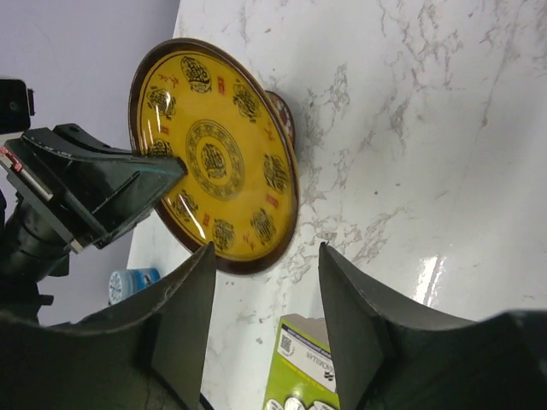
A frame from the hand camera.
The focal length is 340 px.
For this image, determine the depth of point (347, 247).
1) 17 centimetres
2) 34 centimetres
2
For this image, determine the depth of point (290, 97).
1) 71 centimetres
2) 41 centimetres
2
For this image, determine the depth of point (40, 251).
1) 16 centimetres
2) 28 centimetres
2
For this image, determine the depth of point (190, 102).
1) 45 centimetres
2) 21 centimetres
3) 31 centimetres
2
For this image, determine the depth of point (502, 233).
1) 38 centimetres
2) 25 centimetres
2
